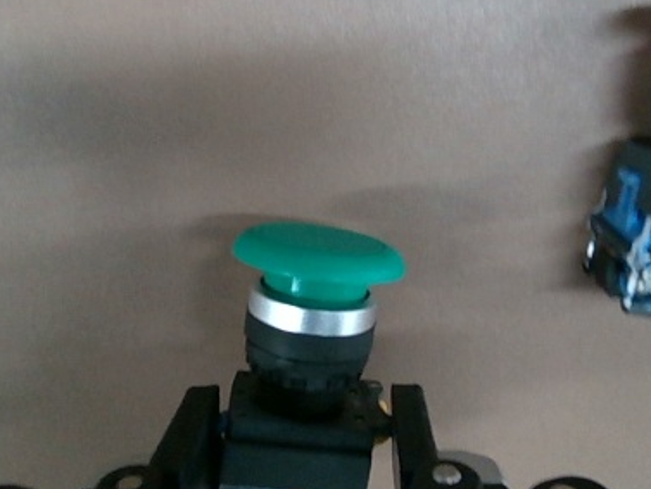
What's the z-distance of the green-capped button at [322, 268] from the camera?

145 mm

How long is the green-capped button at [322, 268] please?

36 mm

